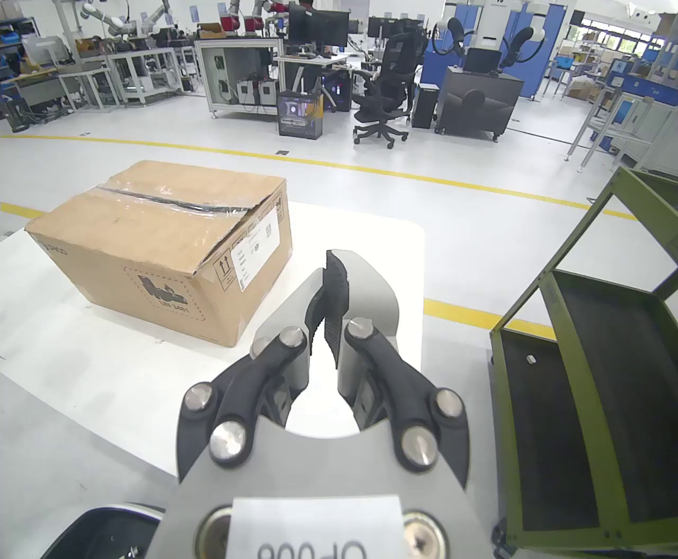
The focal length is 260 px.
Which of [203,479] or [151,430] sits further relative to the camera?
[151,430]

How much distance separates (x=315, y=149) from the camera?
173.7cm

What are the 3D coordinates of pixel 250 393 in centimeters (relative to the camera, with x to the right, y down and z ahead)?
(-2.1, 3.3, 6.7)

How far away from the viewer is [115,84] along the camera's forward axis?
255.2 centimetres

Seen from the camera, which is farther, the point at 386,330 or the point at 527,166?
the point at 527,166

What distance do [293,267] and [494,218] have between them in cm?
129.5

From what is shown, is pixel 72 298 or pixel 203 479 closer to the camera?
pixel 203 479

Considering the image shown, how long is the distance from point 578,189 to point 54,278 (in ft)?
7.440

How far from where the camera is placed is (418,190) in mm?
1419

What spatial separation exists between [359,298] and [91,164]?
238.4 centimetres

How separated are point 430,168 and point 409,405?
1.787m

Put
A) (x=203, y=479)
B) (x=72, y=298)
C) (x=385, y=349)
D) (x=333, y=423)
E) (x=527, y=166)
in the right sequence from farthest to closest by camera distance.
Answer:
(x=527, y=166) > (x=72, y=298) > (x=333, y=423) > (x=385, y=349) > (x=203, y=479)

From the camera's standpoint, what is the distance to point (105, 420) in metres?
0.226

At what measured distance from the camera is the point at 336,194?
1.402 meters

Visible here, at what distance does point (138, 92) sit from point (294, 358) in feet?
12.403

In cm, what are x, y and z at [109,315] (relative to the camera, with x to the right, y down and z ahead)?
(-26.8, 5.5, 29.7)

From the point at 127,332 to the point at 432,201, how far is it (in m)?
1.391

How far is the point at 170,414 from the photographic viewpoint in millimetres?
230

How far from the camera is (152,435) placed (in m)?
0.218

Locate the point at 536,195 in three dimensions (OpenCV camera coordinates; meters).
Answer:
(1.187, -0.434, 1.383)

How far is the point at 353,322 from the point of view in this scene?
0.088 m

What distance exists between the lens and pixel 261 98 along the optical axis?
7.171 ft

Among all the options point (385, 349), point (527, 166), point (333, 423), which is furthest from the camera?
point (527, 166)
